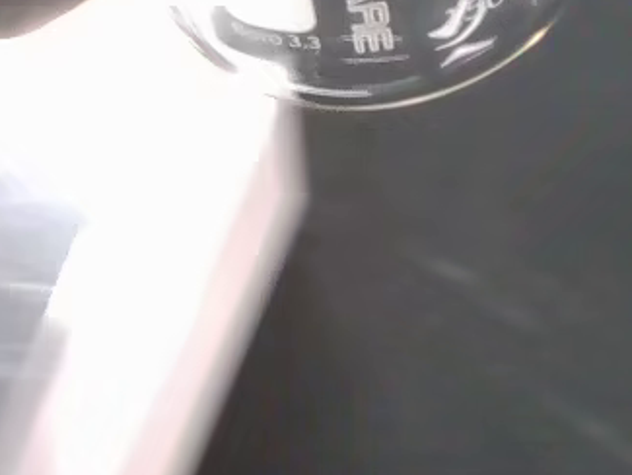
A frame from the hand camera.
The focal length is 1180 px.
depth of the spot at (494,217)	29.1 centimetres
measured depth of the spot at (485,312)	27.7 centimetres
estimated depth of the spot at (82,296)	28.0 centimetres
